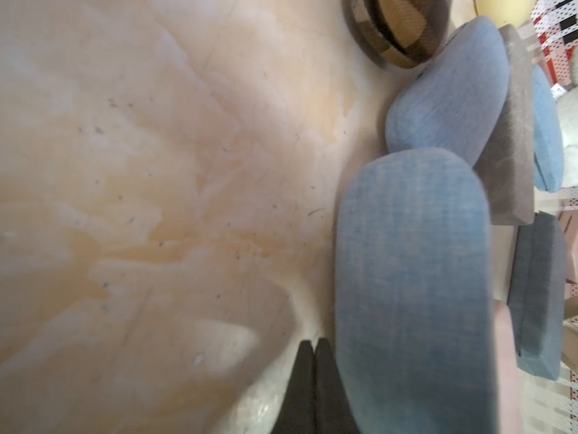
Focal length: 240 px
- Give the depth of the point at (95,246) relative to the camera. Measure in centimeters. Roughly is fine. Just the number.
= 7
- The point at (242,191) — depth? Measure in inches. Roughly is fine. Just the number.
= 4
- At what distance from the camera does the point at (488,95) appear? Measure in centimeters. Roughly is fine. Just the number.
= 14
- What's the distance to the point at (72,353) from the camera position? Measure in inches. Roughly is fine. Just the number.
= 3
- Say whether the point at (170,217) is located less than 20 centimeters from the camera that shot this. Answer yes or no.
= Yes.
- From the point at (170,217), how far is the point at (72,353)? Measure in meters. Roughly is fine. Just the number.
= 0.04
